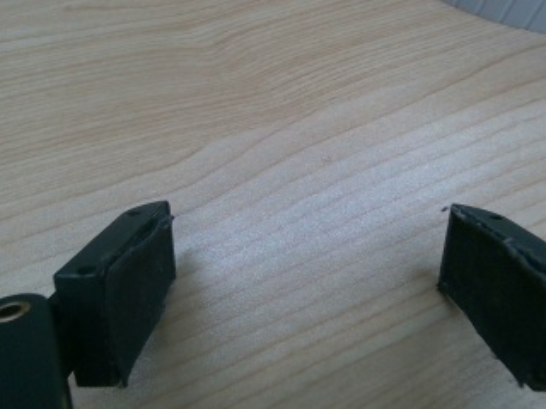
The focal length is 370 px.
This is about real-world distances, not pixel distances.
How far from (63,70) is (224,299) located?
0.371 feet

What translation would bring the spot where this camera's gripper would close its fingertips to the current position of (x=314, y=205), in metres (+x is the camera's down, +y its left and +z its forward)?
(-0.007, -0.004, 0.010)

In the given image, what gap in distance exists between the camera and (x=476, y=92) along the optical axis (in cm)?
14.5

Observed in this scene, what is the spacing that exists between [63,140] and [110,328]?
0.093 m

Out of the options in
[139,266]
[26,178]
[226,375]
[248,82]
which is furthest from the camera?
[248,82]

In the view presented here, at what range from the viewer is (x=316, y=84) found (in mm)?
146

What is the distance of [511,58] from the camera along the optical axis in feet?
0.505

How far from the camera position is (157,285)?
0.082 meters

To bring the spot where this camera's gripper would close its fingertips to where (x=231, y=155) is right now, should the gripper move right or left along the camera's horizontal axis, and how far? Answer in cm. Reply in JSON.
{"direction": "left", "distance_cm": 2.4}

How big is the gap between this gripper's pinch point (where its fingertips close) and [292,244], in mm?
7

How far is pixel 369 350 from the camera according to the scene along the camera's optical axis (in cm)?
10.5

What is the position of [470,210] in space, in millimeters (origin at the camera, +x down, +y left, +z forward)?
(1, -47, 87)

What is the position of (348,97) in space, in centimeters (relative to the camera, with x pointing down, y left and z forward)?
(-4.1, -2.9, 14.3)

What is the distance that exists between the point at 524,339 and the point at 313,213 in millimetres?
68

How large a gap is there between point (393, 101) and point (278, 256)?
0.251 ft

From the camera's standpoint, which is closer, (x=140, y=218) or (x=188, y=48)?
(x=140, y=218)

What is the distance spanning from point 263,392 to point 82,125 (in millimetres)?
110

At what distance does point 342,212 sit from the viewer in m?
0.123

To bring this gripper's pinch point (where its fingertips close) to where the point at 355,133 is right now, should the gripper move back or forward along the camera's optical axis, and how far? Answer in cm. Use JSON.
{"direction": "forward", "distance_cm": 2.2}

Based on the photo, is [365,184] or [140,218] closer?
[140,218]

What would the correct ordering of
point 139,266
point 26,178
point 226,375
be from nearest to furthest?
point 139,266
point 226,375
point 26,178

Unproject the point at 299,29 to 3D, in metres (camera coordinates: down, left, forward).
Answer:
(-0.076, -0.011, 0.160)

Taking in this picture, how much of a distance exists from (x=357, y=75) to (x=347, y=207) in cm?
5.9

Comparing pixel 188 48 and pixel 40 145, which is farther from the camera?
pixel 188 48

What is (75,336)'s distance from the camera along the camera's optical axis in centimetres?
6.3

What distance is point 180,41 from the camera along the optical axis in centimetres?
15.5

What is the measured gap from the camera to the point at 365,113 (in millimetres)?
140
